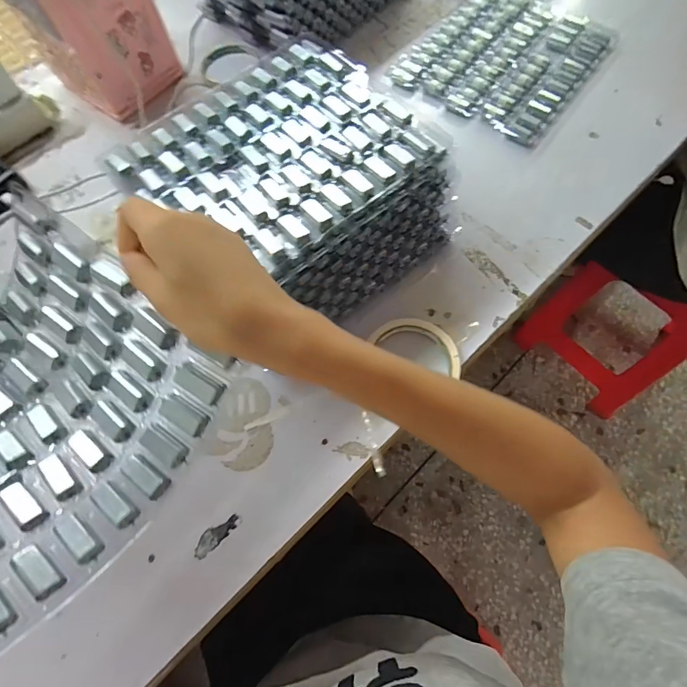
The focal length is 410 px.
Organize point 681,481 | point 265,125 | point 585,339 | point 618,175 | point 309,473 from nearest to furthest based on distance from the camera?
1. point 309,473
2. point 265,125
3. point 618,175
4. point 681,481
5. point 585,339

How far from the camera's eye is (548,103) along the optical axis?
52.2cm

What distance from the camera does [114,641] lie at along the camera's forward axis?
1.053 feet

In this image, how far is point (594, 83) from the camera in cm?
53.7

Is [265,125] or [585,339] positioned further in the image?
[585,339]

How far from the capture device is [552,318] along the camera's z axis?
3.504 feet

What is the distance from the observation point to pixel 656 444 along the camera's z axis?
1.019 metres

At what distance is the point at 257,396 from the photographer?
0.402m

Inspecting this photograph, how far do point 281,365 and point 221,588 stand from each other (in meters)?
0.240

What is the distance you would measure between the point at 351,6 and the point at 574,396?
1.006m

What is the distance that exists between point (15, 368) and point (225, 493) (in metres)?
0.181

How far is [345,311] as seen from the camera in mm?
419

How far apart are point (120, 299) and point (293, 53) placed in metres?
0.333

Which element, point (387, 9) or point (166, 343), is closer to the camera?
point (166, 343)

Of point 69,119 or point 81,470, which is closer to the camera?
point 81,470

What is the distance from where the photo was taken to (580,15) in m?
0.577

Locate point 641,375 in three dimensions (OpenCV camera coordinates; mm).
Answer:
(694, 76, 915)

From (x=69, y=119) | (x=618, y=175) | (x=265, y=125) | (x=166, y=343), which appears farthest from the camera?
(x=69, y=119)

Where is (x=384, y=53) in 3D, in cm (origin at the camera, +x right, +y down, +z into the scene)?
(6.0, -40.1, 60.9)

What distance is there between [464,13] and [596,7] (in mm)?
178

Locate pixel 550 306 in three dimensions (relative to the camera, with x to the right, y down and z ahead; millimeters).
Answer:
(550, -94, 1070)

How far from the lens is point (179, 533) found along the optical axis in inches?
13.78

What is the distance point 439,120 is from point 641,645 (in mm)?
544
